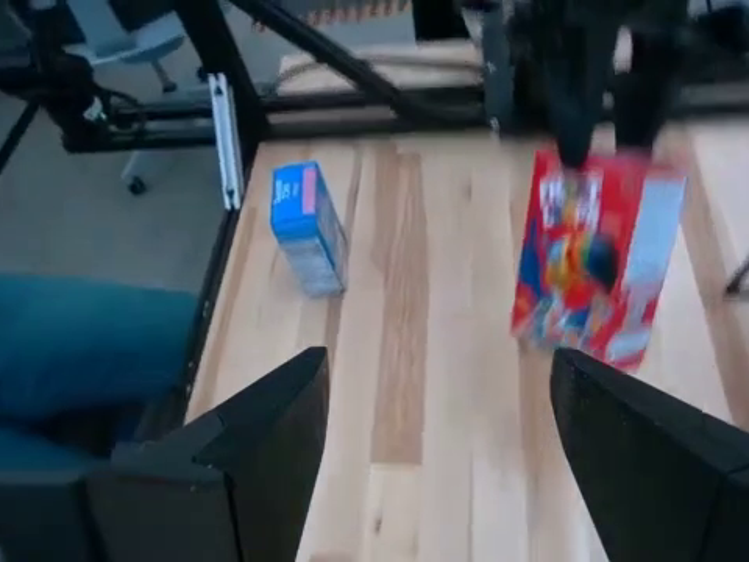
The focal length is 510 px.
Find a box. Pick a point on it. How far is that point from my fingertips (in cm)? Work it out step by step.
Where the fingertips would meet: at (447, 370), depth ≈ 10.9 cm
Box: at (603, 219), depth ≈ 27.5 cm
Forward = object depth − fingertip depth = 27.5 − 10.9 = 16.6 cm
Right of the fingertips ≈ 10.1 cm
Down from the fingertips ≈ -5.4 cm
Straight-line distance = √(forward² + right² + down²) = √(16.6² + 10.1² + (-5.4)²) = 20.2 cm
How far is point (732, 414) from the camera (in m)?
0.432
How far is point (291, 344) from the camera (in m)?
0.520
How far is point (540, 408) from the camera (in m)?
0.457
